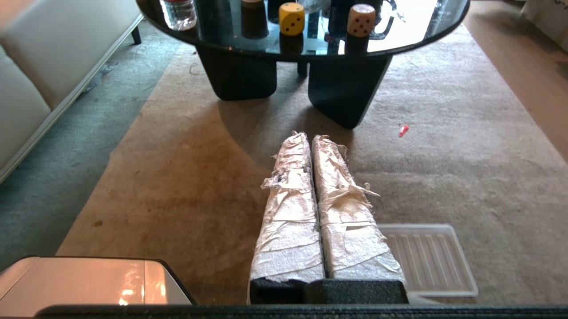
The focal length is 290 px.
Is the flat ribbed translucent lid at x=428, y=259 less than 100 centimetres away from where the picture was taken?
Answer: Yes.
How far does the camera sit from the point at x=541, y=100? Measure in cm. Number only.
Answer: 116.4
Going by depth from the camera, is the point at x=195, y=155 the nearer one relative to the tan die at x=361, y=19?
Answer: No.
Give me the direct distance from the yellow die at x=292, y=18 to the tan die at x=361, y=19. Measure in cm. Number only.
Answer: 14.1
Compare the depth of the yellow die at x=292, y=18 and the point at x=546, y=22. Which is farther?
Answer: point at x=546, y=22
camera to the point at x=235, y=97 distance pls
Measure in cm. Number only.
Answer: 113.3
